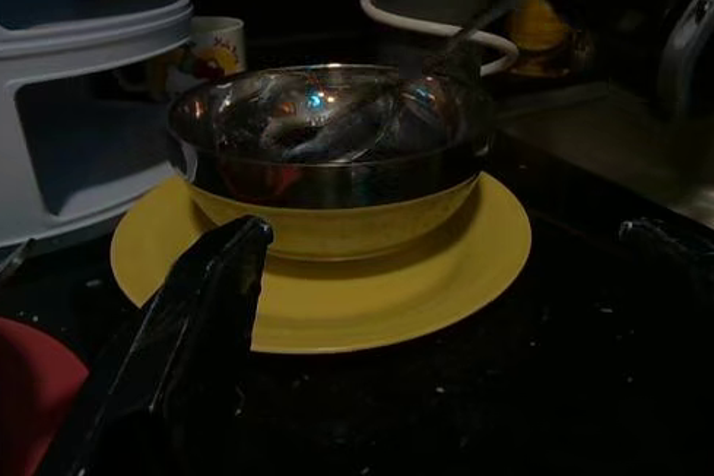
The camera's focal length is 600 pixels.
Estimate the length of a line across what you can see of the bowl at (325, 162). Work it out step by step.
Actual size ≈ 14.6 cm
Opposite edges: (171, 162), (482, 162)
Size in the image = 482 - 171 = 311 px
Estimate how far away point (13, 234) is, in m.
0.303
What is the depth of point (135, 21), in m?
0.325
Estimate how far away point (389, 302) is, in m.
0.274
